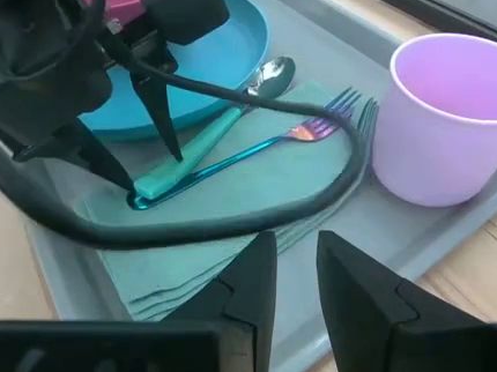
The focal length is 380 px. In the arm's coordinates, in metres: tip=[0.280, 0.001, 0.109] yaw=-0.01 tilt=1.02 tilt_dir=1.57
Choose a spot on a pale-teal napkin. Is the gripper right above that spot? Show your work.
Pale-teal napkin: at (234, 191)
Spot straight below the gripper: (284, 352)
Offset right in the image ≈ -0.034 m
Offset up in the image ≈ 0.115 m
Image right, in the arm's axes = (cos(yaw), sin(yaw)) = (cos(-0.01), sin(-0.01)) = (1.000, -0.010)
Image up, in the arm's axes = (-sin(yaw), cos(yaw)) = (0.010, 1.000)
Move = offset right × image right + offset up × image up = -0.034 × (1.000, -0.010) + 0.115 × (0.010, 1.000) = (-0.033, 0.115) m
Target = tip + move = (0.280, 0.001) + (-0.033, 0.115) = (0.247, 0.116) m
Length of the move = √((-0.033)² + 0.115²) = 0.120 m
Lined up (within 0.02 m)? 0.120 ≥ 0.02, so no
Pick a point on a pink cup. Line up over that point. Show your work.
Pink cup: at (467, 108)
Spot straight below the gripper: (284, 352)
Offset right in the image ≈ 0.130 m
Offset up in the image ≈ 0.145 m
Image right, in the arm's axes = (cos(yaw), sin(yaw)) = (cos(-0.01), sin(-0.01)) = (1.000, -0.010)
Image up, in the arm's axes = (-sin(yaw), cos(yaw)) = (0.010, 1.000)
Move = offset right × image right + offset up × image up = 0.130 × (1.000, -0.010) + 0.145 × (0.010, 1.000) = (0.131, 0.144) m
Target = tip + move = (0.280, 0.001) + (0.131, 0.144) = (0.411, 0.145) m
Length of the move = √(0.131² + 0.144²) = 0.195 m
Lined up to begin with (within 0.02 m)? 0.195 ≥ 0.02, so no
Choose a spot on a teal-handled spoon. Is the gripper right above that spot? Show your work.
Teal-handled spoon: at (235, 116)
Spot straight below the gripper: (284, 352)
Offset right in the image ≈ -0.036 m
Offset up in the image ≈ 0.189 m
Image right, in the arm's axes = (cos(yaw), sin(yaw)) = (cos(-0.01), sin(-0.01)) = (1.000, -0.010)
Image up, in the arm's axes = (-sin(yaw), cos(yaw)) = (0.010, 1.000)
Move = offset right × image right + offset up × image up = -0.036 × (1.000, -0.010) + 0.189 × (0.010, 1.000) = (-0.034, 0.189) m
Target = tip + move = (0.280, 0.001) + (-0.034, 0.189) = (0.246, 0.190) m
Length of the move = √((-0.034)² + 0.189²) = 0.192 m
Lined up (within 0.02 m)? 0.192 ≥ 0.02, so no
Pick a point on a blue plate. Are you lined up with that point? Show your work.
Blue plate: at (224, 39)
Spot straight below the gripper: (284, 352)
Offset right in the image ≈ -0.052 m
Offset up in the image ≈ 0.304 m
Image right, in the arm's axes = (cos(yaw), sin(yaw)) = (cos(-0.01), sin(-0.01)) = (1.000, -0.010)
Image up, in the arm's axes = (-sin(yaw), cos(yaw)) = (0.010, 1.000)
Move = offset right × image right + offset up × image up = -0.052 × (1.000, -0.010) + 0.304 × (0.010, 1.000) = (-0.049, 0.305) m
Target = tip + move = (0.280, 0.001) + (-0.049, 0.305) = (0.231, 0.306) m
Length of the move = √((-0.049)² + 0.305²) = 0.309 m
Lined up (within 0.02 m)? 0.309 ≥ 0.02, so no
